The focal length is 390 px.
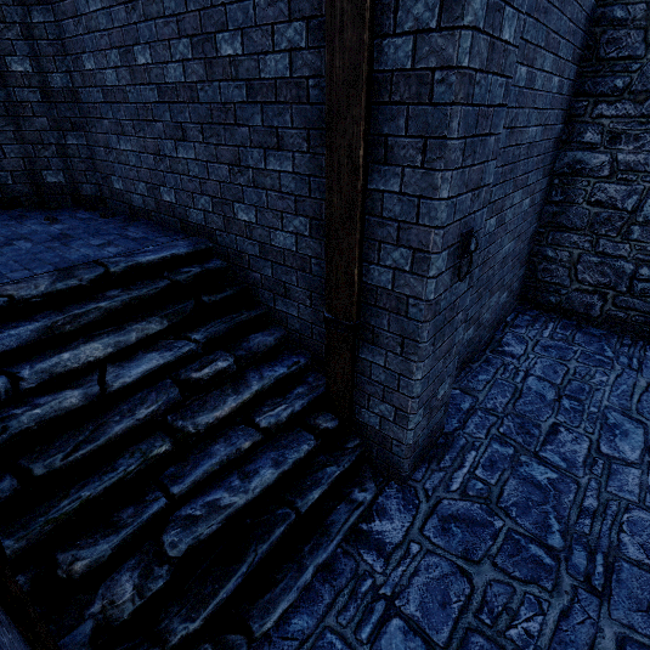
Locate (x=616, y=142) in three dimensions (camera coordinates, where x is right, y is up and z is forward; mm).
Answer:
(4372, 2737, 5653)

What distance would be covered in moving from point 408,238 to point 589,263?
211 inches

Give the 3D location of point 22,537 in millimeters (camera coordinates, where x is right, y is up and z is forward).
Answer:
(-1915, -1343, 2547)

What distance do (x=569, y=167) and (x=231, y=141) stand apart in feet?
17.8

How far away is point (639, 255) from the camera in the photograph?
6.00m

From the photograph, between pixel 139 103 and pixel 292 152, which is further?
pixel 139 103

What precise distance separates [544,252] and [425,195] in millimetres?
5360

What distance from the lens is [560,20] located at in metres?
4.20

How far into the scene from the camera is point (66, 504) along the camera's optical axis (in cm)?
273

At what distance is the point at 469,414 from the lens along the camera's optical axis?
15.8 ft

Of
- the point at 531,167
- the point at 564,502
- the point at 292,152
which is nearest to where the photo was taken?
the point at 292,152

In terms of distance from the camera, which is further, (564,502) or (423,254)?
(564,502)

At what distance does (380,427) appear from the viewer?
149 inches

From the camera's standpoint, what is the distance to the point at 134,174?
5.34 metres

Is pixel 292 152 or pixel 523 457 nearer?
pixel 292 152

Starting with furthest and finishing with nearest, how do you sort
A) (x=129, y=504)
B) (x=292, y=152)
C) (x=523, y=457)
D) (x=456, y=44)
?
1. (x=523, y=457)
2. (x=292, y=152)
3. (x=129, y=504)
4. (x=456, y=44)

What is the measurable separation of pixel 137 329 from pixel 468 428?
3.79m

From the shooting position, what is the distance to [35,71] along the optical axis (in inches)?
218

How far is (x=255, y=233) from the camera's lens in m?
4.19

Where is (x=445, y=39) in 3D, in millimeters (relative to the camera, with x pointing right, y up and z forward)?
(693, 1645, 2180)

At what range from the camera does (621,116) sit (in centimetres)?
550

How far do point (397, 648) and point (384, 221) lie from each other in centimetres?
305

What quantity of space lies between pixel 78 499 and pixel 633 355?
7331 millimetres
